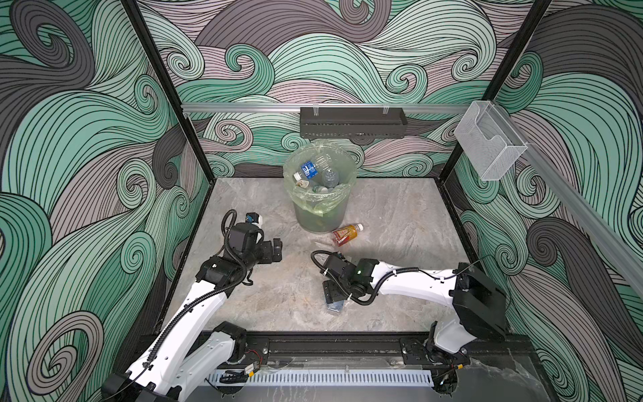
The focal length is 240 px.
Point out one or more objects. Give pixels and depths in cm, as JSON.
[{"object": "green plastic bin liner", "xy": [344, 159], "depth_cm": 94.4}]
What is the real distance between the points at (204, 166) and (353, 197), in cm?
73.7
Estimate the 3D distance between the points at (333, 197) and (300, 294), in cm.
37.0
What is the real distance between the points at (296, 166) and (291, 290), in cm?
46.8
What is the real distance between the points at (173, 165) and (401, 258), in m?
0.968
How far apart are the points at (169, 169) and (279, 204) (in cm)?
46.3
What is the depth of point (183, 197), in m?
1.034
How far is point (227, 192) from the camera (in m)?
1.180
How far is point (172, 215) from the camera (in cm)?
95.1
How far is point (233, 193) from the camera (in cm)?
117.8
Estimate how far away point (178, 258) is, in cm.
98.5
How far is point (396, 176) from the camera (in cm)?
127.1
